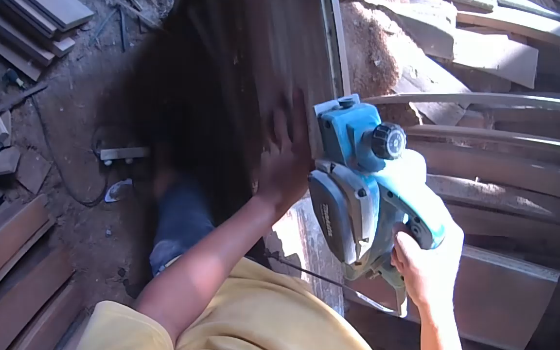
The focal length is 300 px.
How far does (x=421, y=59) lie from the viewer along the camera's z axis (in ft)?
3.253

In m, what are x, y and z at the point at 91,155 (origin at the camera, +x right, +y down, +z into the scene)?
(-0.752, -0.104, 1.034)

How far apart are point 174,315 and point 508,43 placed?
1.278 meters

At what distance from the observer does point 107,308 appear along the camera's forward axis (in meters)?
0.278

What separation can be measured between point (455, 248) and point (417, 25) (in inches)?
39.88

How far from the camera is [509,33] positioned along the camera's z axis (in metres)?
0.831

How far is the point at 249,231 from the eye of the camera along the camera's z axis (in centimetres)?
42.4

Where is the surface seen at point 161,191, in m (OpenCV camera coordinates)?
(-0.342, 0.041, 0.816)

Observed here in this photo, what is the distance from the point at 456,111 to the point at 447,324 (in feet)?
3.031

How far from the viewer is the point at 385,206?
34.6cm

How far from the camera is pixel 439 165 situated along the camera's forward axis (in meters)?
1.107

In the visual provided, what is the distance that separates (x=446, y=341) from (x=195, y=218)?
20.24 inches

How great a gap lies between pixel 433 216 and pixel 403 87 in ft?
2.965

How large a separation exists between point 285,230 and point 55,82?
1062 millimetres

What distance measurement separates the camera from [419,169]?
0.355 metres

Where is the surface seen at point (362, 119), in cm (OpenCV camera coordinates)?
(10.0, -7.0, 35.6)

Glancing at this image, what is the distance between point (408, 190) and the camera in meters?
0.318

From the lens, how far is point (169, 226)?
1.927 feet
